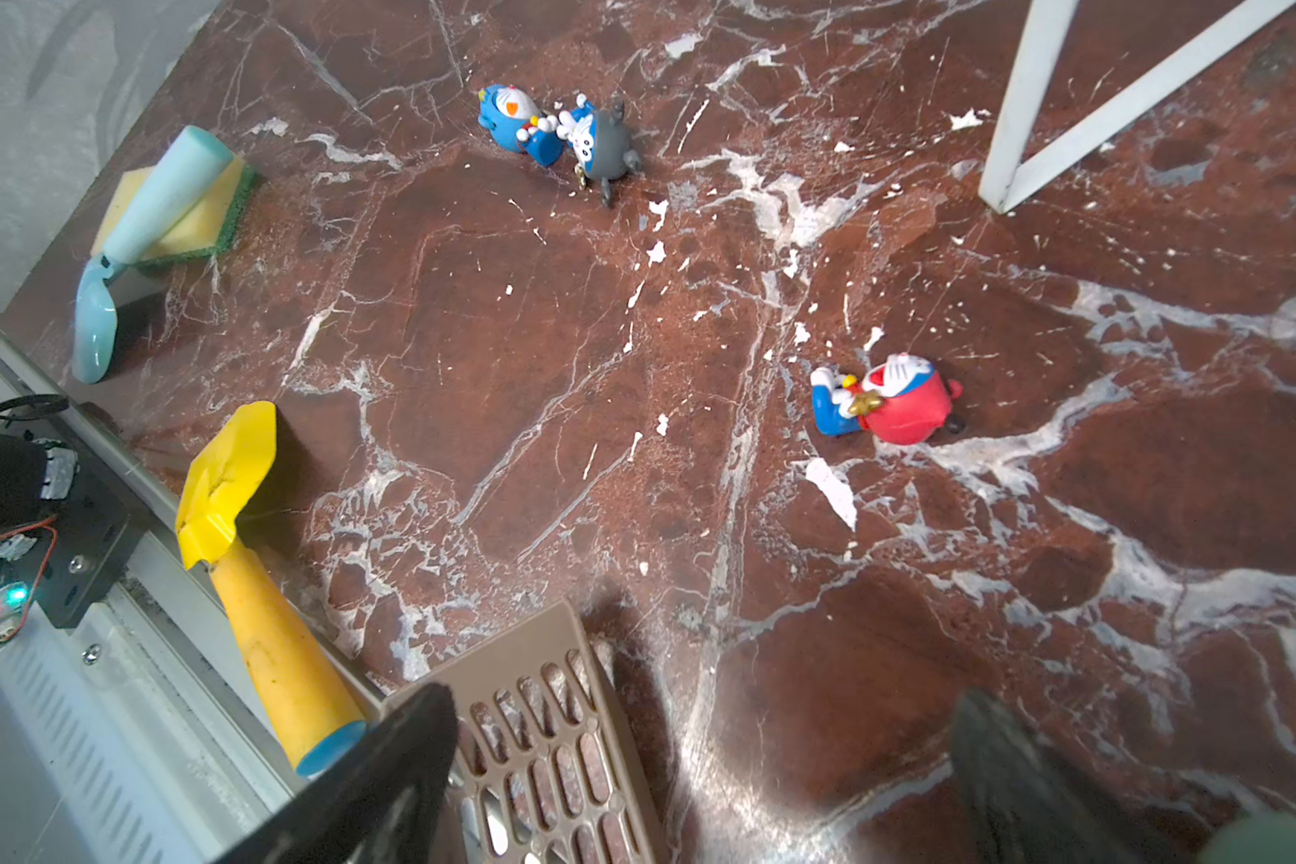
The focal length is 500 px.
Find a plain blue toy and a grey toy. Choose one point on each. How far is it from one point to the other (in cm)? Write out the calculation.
Plain blue toy: pixel (513, 121), depth ≈ 26.9 cm
Grey toy: pixel (592, 130), depth ≈ 23.9 cm
Difference across the image ≈ 5.2 cm
Depth difference = 26.9 - 23.9 = 3.0 cm
Straight-line distance = √(difference across the image² + depth difference²) = √(5.2² + 3.0²) = 6.0 cm
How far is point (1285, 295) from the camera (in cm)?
16.1
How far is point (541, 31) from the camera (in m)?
0.321
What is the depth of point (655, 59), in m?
0.282
